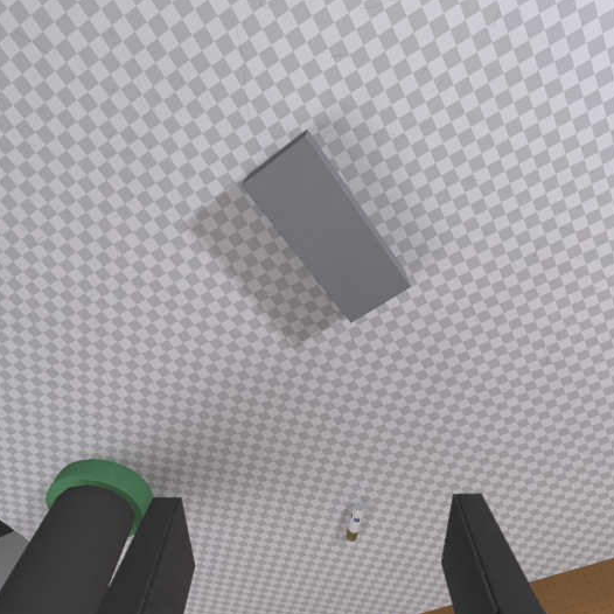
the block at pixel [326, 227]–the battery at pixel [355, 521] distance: 29 centimeters
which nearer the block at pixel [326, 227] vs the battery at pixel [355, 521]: the block
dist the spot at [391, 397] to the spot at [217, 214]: 20 centimeters
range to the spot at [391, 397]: 36 centimeters
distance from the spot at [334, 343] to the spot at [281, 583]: 31 centimeters
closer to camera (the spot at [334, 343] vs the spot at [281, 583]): the spot at [334, 343]
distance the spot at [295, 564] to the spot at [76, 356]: 31 centimeters
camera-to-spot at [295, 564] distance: 47 centimeters
